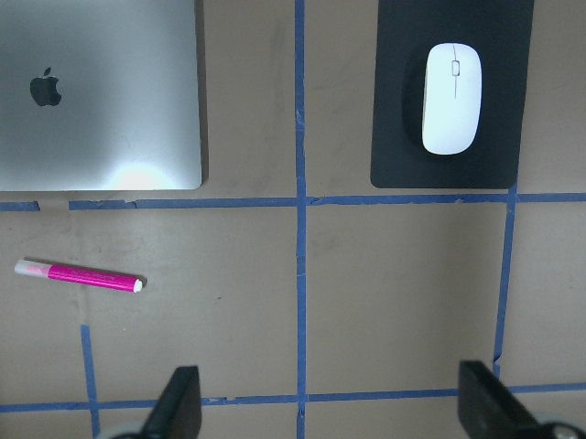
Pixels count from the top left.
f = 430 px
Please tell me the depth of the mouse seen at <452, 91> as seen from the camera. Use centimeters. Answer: Around 42.5 centimeters.
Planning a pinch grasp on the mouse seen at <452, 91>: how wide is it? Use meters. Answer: About 0.058 meters, judging by the image.
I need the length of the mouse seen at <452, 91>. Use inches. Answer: Probably 4.4 inches.
